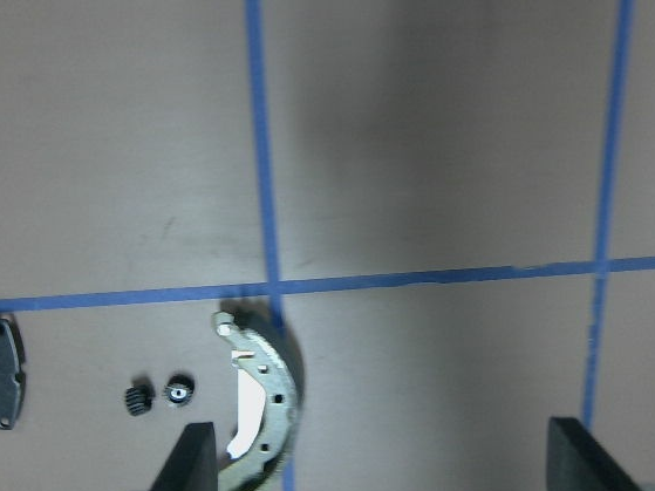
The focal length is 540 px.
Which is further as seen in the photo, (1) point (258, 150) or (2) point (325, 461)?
(2) point (325, 461)

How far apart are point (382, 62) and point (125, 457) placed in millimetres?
351

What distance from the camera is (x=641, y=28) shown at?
1.172 feet

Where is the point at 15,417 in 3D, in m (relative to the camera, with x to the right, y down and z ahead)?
(-0.232, 0.128, 0.409)

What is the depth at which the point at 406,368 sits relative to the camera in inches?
16.24

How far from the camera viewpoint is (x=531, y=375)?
418 millimetres

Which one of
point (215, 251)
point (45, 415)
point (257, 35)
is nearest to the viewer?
point (257, 35)

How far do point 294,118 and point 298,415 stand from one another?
0.215 m

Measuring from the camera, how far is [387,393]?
417 mm

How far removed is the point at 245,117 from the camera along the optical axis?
36.4 centimetres

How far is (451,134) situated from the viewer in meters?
0.370

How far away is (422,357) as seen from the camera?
0.411 meters

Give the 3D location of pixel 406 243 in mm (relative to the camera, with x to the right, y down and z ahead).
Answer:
(56, -2, 388)

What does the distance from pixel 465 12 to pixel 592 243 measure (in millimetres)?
187

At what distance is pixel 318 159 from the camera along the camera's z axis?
1.220 ft

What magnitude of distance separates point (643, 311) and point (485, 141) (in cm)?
18.3

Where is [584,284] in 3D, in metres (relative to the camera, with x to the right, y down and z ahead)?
(0.191, 0.029, 0.401)

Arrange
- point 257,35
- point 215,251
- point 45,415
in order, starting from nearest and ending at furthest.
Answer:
point 257,35 < point 215,251 < point 45,415

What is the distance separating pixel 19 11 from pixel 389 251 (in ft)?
0.950

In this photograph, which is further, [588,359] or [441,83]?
[588,359]

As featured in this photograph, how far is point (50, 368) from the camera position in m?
0.406

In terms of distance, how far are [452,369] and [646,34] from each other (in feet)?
0.886

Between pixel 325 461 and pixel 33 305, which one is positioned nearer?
pixel 33 305
